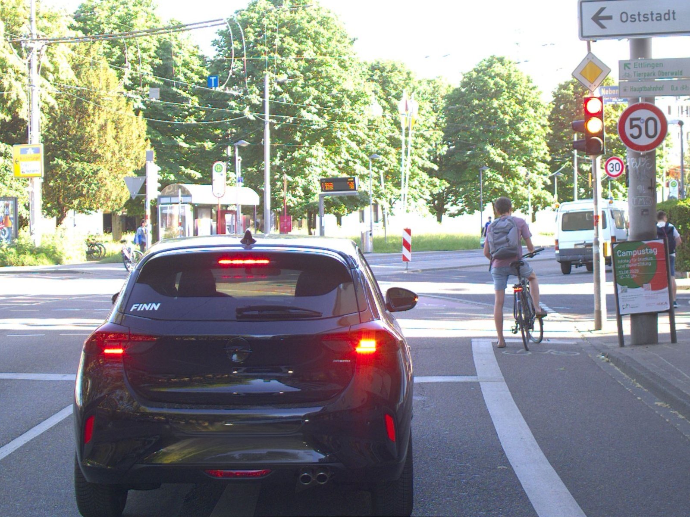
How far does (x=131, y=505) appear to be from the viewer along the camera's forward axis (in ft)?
24.8

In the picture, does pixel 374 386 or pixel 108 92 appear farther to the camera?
pixel 108 92

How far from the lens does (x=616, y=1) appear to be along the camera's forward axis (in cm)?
1743

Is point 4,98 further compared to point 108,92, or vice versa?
point 108,92

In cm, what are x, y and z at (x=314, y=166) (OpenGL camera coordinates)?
(-161, 476, -7683)

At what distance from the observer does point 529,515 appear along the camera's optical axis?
778 centimetres

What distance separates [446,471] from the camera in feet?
30.1

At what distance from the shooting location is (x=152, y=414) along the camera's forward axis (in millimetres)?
7008

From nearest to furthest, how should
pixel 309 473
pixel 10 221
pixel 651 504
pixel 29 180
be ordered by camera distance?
pixel 309 473
pixel 651 504
pixel 10 221
pixel 29 180

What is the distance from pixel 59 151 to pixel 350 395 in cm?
4927

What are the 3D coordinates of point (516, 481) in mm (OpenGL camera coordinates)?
(1017, -1318, -8777)

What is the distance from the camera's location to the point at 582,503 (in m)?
8.18

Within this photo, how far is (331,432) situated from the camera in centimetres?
697

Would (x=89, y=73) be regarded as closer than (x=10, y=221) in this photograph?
No

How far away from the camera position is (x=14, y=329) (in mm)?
20602

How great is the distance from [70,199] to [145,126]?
5.53 meters

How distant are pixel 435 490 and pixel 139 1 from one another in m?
69.8

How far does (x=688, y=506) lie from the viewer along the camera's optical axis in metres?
8.06

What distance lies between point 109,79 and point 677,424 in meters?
55.3

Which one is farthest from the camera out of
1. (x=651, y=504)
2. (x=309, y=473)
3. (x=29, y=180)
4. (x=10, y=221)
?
(x=29, y=180)

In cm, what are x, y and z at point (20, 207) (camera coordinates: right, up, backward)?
(-1232, 192, -5613)

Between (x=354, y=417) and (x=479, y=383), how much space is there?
7.27 m

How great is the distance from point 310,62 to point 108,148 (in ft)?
50.4
